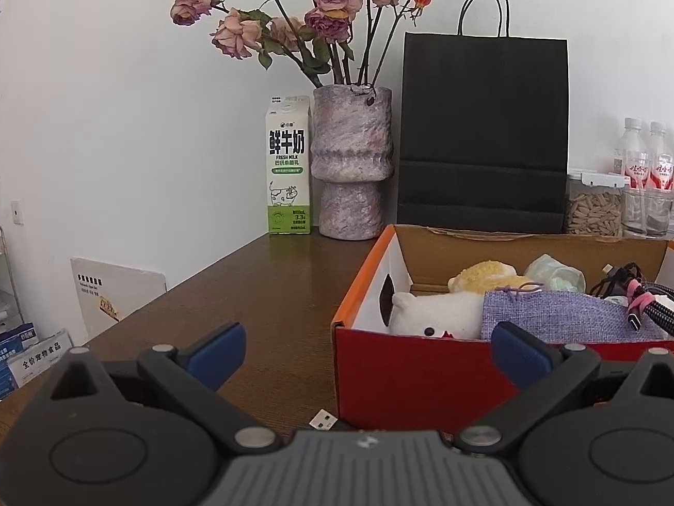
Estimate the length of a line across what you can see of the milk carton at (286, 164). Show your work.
Real size ≈ 7.1 cm
Edges: (266, 165), (308, 164)
Apparent size = √((308 - 266)² + (165 - 164)²) = 42 px
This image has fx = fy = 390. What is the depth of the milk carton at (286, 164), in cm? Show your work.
Depth = focal length · real size / apparent size = 390 · 7.1 / 42 = 65.9 cm
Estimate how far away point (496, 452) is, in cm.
5.5
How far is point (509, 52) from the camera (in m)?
0.509
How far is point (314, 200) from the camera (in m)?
0.668
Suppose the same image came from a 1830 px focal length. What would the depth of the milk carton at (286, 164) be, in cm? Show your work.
Depth = focal length · real size / apparent size = 1830 · 7.1 / 42 = 309.4 cm
